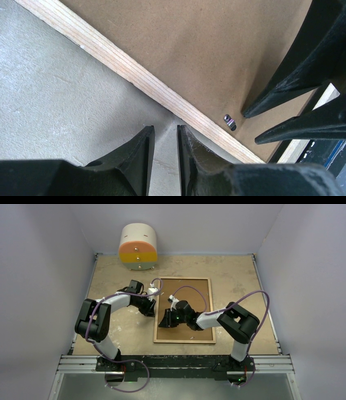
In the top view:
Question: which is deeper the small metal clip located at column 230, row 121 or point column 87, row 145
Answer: the small metal clip located at column 230, row 121

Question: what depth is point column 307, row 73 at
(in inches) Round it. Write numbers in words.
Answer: five inches

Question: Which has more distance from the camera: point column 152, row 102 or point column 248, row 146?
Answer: point column 248, row 146

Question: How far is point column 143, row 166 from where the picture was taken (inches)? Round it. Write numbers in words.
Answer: four inches

